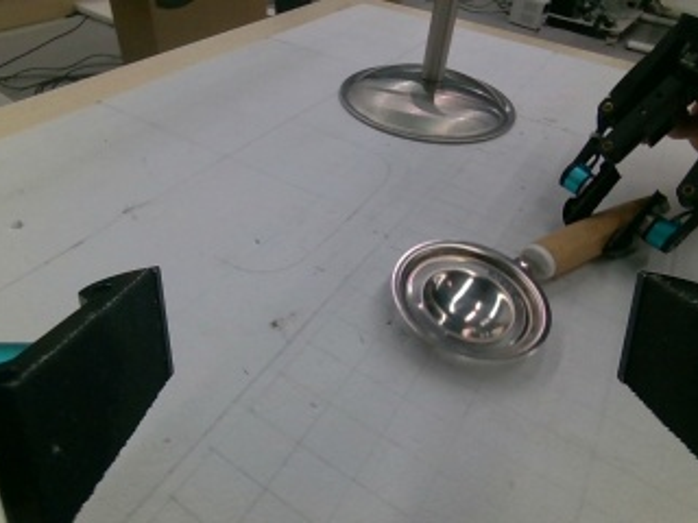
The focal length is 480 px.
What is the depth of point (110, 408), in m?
0.072
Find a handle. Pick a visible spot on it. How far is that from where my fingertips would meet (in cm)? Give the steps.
Where the fingertips would meet: pixel (387, 293), depth ≈ 11.4 cm
Handle: pixel (570, 247), depth ≈ 24.5 cm
Forward = object depth - fingertip depth = 24.5 - 11.4 = 13.1 cm
Right of the fingertips ≈ 10.6 cm
Down from the fingertips ≈ -1.5 cm
Distance = sqrt(forward^2 + right^2 + down^2) = sqrt(13.1^2 + 10.6^2 + (-1.5)^2) = 16.9 cm
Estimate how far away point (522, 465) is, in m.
0.174
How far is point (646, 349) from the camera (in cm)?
8.5
